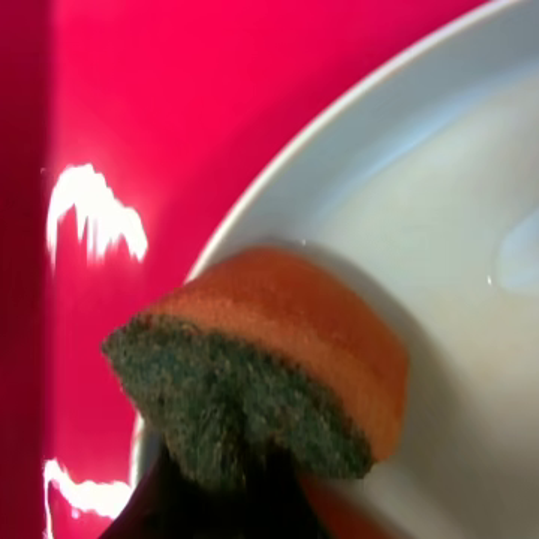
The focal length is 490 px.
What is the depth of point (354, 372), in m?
0.077
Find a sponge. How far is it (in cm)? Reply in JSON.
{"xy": [259, 361], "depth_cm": 7.4}
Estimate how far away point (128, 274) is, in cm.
10.5
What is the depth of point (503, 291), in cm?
8.2
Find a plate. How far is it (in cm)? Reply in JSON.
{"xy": [485, 186], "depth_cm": 8.0}
